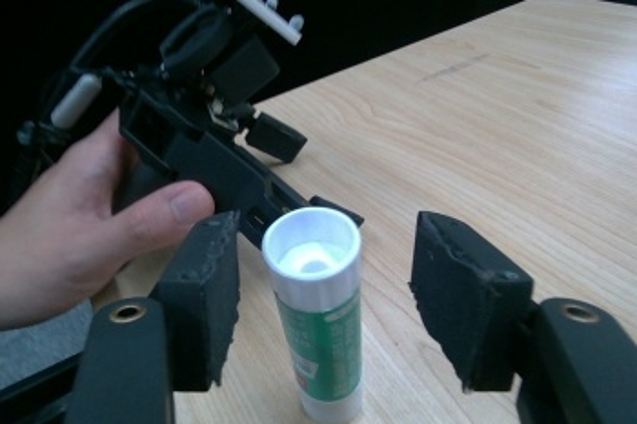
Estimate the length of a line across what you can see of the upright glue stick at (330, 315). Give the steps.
Real span ≈ 2.3 cm
Endpoints: (281, 315), (361, 315)
Apparent span = 361 − 281 = 80 px
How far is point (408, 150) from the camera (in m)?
0.287
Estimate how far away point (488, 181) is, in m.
0.251
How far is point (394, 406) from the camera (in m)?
0.161
